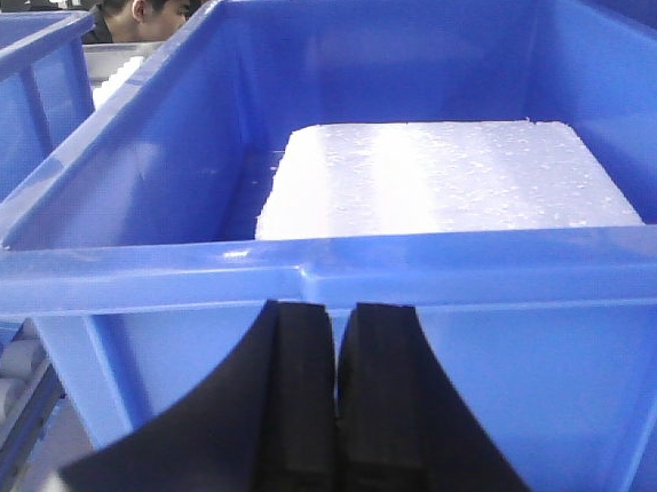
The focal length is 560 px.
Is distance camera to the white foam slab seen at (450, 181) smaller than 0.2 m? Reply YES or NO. NO
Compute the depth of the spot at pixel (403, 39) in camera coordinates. 0.575 m
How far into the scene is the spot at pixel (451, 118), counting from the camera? 0.615 m
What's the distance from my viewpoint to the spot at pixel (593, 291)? 0.168 m
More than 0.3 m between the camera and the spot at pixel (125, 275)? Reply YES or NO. NO
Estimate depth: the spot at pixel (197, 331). 0.197 m
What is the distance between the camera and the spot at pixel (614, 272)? 0.165 m
